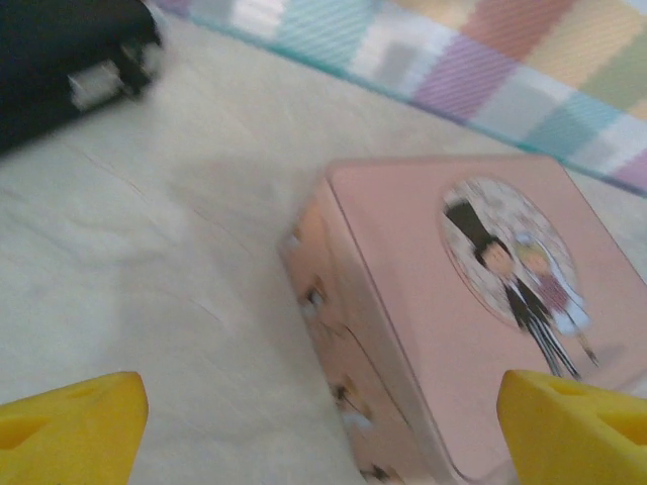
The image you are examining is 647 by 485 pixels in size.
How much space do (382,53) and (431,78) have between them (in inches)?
2.64

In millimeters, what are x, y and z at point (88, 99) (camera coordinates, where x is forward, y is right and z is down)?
(254, -148, -93)

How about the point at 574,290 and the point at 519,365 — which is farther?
the point at 574,290

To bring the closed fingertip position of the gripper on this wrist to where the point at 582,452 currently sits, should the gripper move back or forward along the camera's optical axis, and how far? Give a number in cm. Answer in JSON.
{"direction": "back", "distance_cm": 2.7}

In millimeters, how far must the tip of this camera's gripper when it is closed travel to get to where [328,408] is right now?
167

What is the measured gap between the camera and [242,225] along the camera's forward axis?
286mm

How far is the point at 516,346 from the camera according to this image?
21.6 cm

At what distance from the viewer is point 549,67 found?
0.441 metres

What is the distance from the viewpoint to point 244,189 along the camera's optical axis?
11.88 inches

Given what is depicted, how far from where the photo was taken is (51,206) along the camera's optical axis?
238 mm

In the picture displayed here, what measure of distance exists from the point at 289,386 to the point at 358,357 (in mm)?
54

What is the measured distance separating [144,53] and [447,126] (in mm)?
333

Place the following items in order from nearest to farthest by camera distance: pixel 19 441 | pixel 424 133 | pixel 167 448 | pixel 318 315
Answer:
pixel 19 441
pixel 167 448
pixel 318 315
pixel 424 133

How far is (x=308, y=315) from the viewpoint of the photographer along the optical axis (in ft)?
0.858

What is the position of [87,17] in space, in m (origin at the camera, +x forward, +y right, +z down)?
(0.232, -0.136, -0.134)

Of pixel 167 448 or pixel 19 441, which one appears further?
pixel 167 448

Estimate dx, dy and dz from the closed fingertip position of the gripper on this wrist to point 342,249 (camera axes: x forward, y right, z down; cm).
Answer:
(12.1, 1.2, -3.2)

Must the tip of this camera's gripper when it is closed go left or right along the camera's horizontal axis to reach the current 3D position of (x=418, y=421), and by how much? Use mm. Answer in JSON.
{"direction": "right", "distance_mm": 45}

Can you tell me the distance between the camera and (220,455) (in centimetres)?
21.1

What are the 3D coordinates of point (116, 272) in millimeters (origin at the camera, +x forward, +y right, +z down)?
(235, -120, 17)

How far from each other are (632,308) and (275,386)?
253 millimetres

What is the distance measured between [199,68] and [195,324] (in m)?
0.232

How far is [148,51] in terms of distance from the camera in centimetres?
26.6

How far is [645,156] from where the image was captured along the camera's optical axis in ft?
1.835

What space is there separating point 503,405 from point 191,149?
10.80 inches

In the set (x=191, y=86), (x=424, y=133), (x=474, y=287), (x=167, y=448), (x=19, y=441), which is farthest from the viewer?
(x=424, y=133)

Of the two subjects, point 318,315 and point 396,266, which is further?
point 318,315
